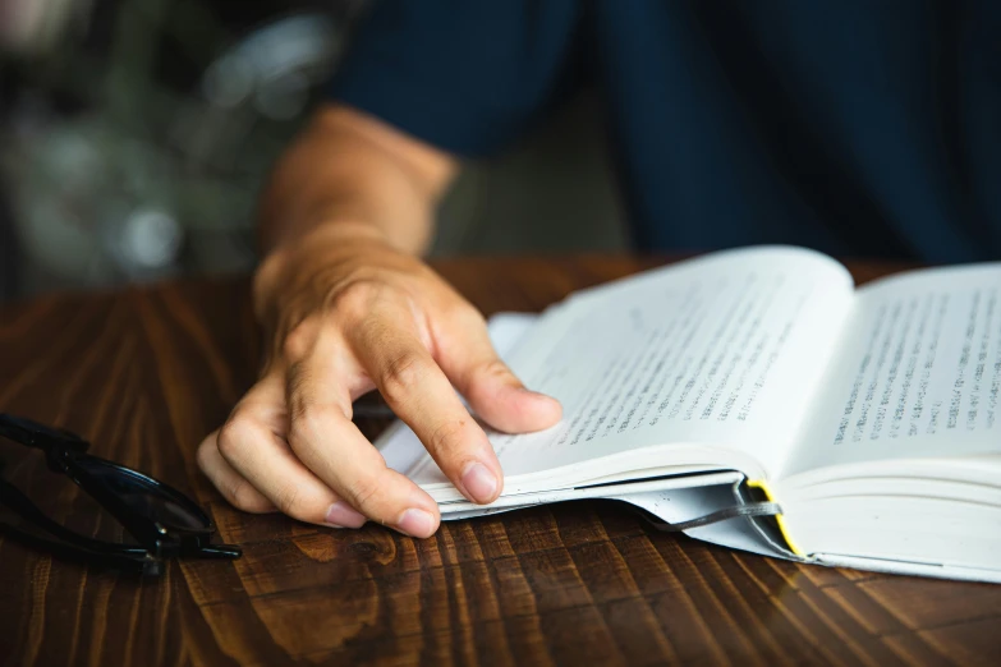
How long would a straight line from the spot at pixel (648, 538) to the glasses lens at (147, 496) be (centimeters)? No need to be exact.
about 17cm
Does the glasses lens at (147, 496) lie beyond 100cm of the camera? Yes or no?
no
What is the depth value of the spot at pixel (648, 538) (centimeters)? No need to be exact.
about 49cm
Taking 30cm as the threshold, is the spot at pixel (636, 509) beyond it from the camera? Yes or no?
yes
